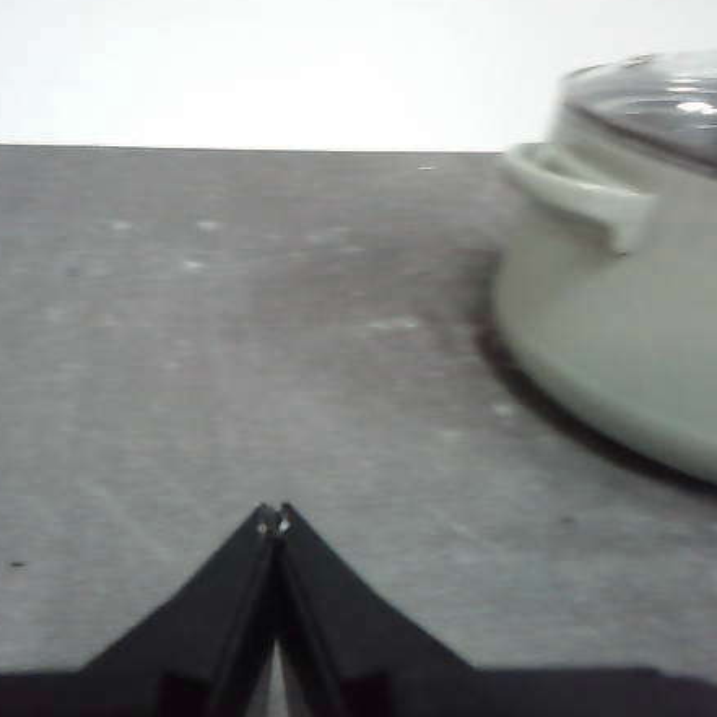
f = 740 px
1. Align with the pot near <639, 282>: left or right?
right
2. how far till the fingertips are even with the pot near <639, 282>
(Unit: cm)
17.6
